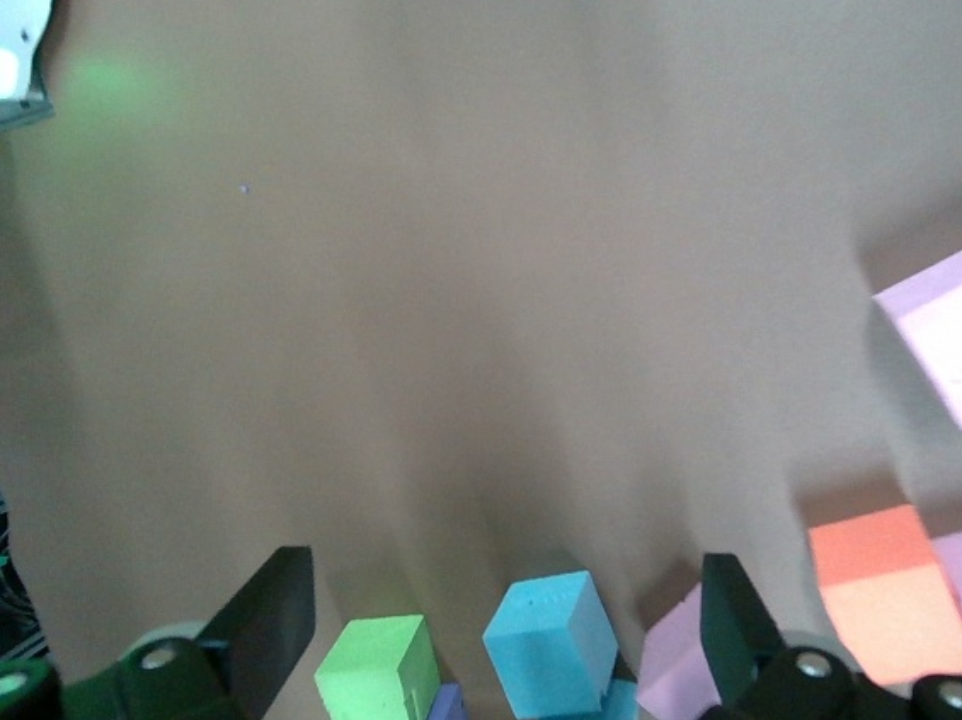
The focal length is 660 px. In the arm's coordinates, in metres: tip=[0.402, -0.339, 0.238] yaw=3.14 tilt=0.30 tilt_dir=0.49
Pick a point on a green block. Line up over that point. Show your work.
Green block: pixel (377, 678)
Going straight down, the gripper lands at: (640, 349)
Offset right in the picture ≈ -0.165 m
Offset up in the picture ≈ -0.220 m
Picture right, in the arm's axes = (cos(yaw), sin(yaw)) = (cos(3.14), sin(3.14)) = (-1.000, 0.002)
Picture up, in the arm's axes = (-sin(yaw), cos(yaw)) = (-0.002, -1.000)
Move = offset right × picture right + offset up × picture up = -0.165 × (-1.000, 0.002) + (-0.220) × (-0.002, -1.000) = (0.165, 0.220) m
New position = tip + move = (0.402, -0.339) + (0.165, 0.220) = (0.567, -0.119) m
Distance to move = √(0.165² + 0.220²) = 0.275 m
Lined up before moving (within 0.02 m)? 0.275 ≥ 0.02, so no
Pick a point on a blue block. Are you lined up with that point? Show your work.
Blue block: pixel (550, 640)
Going straight down, the gripper lands at: (640, 349)
Offset right in the picture ≈ -0.045 m
Offset up in the picture ≈ -0.170 m
Picture right, in the arm's axes = (cos(yaw), sin(yaw)) = (cos(3.14), sin(3.14)) = (-1.000, 0.002)
Picture up, in the arm's axes = (-sin(yaw), cos(yaw)) = (-0.002, -1.000)
Move = offset right × picture right + offset up × picture up = -0.045 × (-1.000, 0.002) + (-0.170) × (-0.002, -1.000) = (0.045, 0.170) m
New position = tip + move = (0.402, -0.339) + (0.045, 0.170) = (0.447, -0.169) m
Distance to move = √(0.045² + 0.170²) = 0.176 m
Lined up (within 0.02 m)? 0.176 ≥ 0.02, so no
